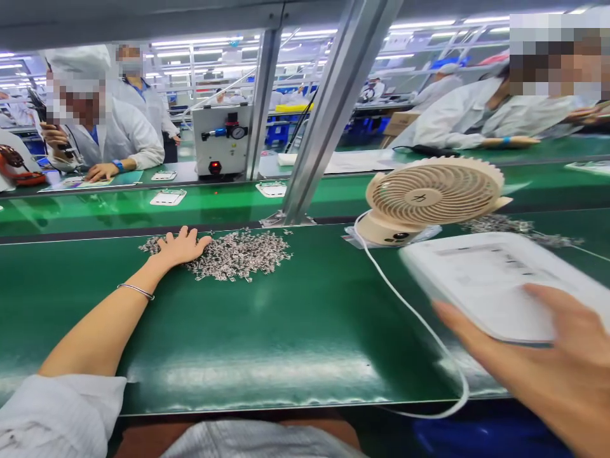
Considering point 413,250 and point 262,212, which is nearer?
point 413,250

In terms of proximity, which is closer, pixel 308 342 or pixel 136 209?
pixel 308 342

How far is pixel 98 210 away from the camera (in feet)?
2.218

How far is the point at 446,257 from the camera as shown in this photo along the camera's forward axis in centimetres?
32.7

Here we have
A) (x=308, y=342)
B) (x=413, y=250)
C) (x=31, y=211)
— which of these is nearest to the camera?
(x=308, y=342)

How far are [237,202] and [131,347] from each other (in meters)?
0.714

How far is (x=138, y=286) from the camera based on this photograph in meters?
0.213

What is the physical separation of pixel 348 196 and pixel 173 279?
0.767 meters

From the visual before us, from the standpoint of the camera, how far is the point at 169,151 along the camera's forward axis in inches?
88.00

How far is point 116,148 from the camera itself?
0.688 metres

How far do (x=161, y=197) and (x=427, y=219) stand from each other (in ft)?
1.953

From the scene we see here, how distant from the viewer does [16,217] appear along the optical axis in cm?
41.1

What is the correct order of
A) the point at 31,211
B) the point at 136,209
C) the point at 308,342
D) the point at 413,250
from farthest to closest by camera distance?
the point at 136,209 > the point at 31,211 > the point at 413,250 > the point at 308,342

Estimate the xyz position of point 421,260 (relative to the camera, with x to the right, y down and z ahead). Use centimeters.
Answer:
(11.4, 4.8, 32.3)

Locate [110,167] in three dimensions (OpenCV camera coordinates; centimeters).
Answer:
(-74.2, -35.3, 60.3)

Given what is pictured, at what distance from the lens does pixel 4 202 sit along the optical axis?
0.369m

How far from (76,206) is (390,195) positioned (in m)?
1.142

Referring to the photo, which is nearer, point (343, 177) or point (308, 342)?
point (308, 342)

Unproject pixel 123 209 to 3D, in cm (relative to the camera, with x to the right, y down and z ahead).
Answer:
(-96.3, -16.3, 87.3)

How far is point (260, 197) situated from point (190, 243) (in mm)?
524

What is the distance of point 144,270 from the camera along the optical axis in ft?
0.766

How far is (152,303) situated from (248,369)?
166 millimetres

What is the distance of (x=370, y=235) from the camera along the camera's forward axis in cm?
51.4
